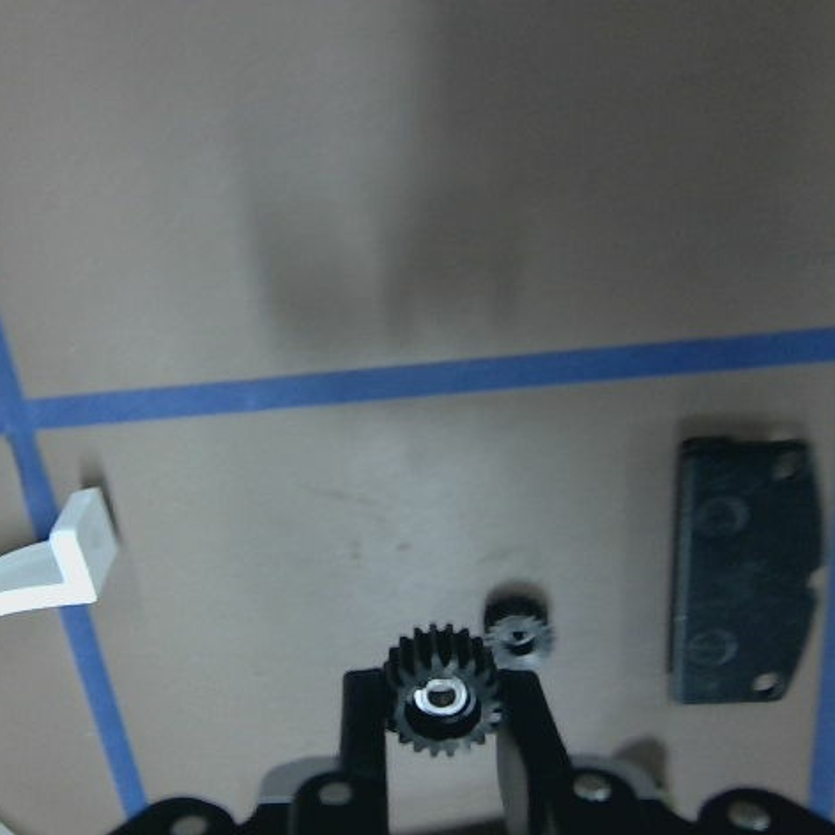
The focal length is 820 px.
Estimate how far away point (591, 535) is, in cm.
24.7
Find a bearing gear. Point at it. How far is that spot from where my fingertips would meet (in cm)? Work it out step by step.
Where the fingertips would meet: pixel (439, 722), depth ≈ 16.0 cm
Bearing gear: pixel (444, 708), depth ≈ 15.0 cm
Ahead = object depth - fingertip depth = 15.0 - 16.0 = -1.0 cm
Right of the fingertips ≈ 0.0 cm
Down from the fingertips ≈ -0.6 cm
Total distance = sqrt(ahead^2 + right^2 + down^2) = sqrt((-1.0)^2 + 0.0^2 + (-0.6)^2) = 1.2 cm
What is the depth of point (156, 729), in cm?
28.4
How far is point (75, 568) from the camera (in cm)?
23.0
